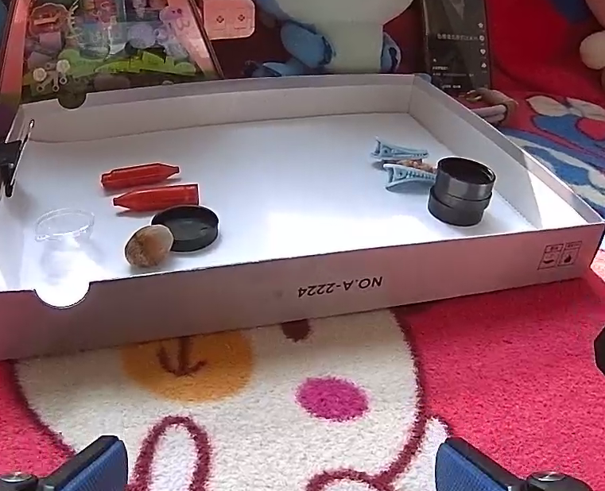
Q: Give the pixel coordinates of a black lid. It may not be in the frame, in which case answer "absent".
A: 184,218
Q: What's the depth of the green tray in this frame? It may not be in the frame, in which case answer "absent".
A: absent
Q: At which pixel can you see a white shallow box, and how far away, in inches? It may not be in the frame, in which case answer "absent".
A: 288,284, 9.3 inches
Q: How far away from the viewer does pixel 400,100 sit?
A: 18.1 inches
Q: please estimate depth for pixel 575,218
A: 12.0 inches
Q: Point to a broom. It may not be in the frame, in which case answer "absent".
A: absent
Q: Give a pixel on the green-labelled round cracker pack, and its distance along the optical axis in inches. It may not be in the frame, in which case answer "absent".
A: absent
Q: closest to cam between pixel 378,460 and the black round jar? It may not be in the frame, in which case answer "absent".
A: pixel 378,460
